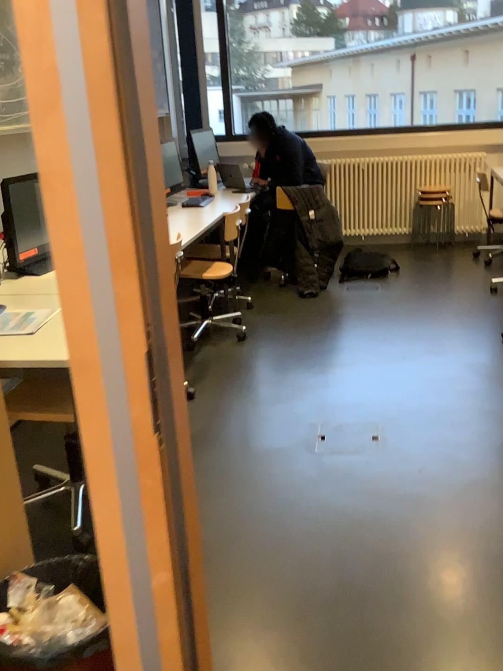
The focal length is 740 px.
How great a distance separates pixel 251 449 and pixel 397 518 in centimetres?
83

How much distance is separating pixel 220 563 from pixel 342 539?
42 centimetres

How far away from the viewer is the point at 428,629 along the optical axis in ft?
6.70

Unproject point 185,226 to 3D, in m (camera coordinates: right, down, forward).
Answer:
(-0.39, -0.64, 4.43)

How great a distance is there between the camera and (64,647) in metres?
1.64

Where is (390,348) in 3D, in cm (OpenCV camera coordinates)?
(82, 8, 430)

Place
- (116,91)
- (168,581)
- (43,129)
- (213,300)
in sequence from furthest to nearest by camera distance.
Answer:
(213,300) > (168,581) > (43,129) > (116,91)

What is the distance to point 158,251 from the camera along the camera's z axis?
1154 mm

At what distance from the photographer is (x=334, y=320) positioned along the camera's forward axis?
4874 mm

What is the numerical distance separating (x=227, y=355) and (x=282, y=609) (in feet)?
7.61

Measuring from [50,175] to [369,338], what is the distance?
3.56m

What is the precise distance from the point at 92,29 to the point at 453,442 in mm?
2552

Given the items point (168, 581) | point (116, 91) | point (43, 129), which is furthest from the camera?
point (168, 581)

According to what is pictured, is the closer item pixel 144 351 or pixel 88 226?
pixel 88 226

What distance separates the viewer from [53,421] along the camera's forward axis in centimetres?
234

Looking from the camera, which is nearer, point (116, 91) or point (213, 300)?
point (116, 91)

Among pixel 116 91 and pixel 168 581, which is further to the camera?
pixel 168 581

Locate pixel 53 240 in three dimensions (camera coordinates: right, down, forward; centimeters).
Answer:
(-29, -14, 110)

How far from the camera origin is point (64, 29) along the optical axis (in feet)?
3.28

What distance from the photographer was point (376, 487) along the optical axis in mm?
2819

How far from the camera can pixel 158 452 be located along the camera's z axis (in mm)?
1219

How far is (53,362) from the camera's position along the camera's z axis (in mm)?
2470

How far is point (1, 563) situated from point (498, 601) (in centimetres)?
139
